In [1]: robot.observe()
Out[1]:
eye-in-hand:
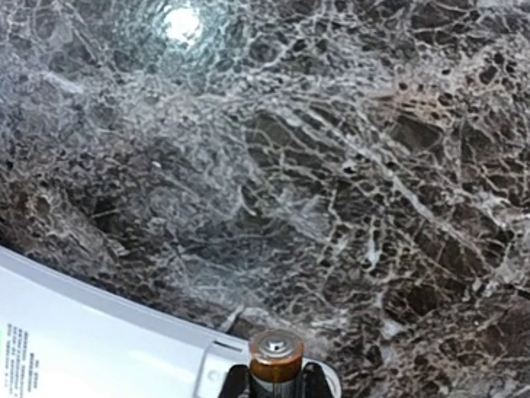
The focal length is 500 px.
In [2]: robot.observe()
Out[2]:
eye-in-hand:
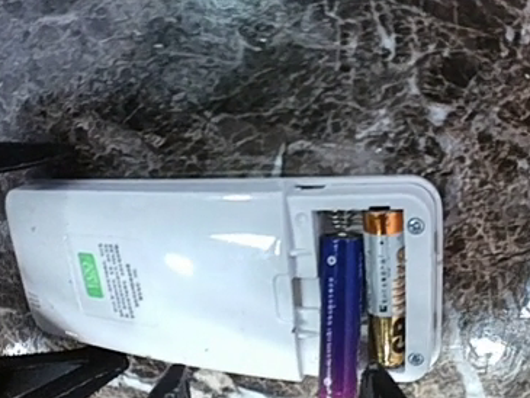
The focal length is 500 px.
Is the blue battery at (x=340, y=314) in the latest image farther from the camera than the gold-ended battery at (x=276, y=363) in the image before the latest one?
yes
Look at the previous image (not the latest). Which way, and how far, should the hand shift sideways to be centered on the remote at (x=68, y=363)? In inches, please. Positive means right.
-2.2
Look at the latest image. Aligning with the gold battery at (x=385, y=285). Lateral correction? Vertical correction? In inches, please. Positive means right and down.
[1.0, -0.3]
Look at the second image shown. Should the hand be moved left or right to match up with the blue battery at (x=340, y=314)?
right
